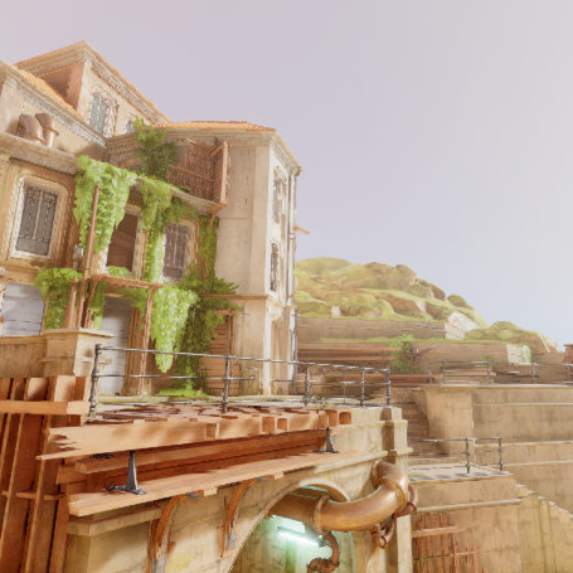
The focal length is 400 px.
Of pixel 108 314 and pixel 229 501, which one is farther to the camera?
pixel 108 314

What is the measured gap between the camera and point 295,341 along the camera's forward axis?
20845mm

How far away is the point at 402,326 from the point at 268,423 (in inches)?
794

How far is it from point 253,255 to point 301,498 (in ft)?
41.3

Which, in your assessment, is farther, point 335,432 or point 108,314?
point 108,314

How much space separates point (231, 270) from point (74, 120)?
10.3 metres

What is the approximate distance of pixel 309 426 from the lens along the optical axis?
21.5 ft

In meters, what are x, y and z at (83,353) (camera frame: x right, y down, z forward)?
(-2.54, 0.86, 5.41)

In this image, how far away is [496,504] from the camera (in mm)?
10361

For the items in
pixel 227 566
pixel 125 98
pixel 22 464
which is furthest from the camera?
pixel 125 98

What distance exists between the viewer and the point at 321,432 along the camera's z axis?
23.4ft

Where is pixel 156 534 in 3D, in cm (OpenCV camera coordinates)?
(-161, 315, 521)

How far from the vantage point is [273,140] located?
68.6ft

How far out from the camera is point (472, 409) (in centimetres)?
1413

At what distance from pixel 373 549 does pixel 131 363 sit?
11.9 m

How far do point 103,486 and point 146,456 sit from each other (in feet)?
1.77

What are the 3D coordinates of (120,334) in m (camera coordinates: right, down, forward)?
(-6.58, 1.96, 16.98)

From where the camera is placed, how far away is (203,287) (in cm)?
1907

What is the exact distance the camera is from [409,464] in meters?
12.5

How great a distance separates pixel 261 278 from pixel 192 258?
3.34 metres

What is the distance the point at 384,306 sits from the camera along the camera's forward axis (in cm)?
3163

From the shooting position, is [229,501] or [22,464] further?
[229,501]

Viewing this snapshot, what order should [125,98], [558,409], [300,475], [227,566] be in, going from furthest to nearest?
[125,98]
[558,409]
[300,475]
[227,566]
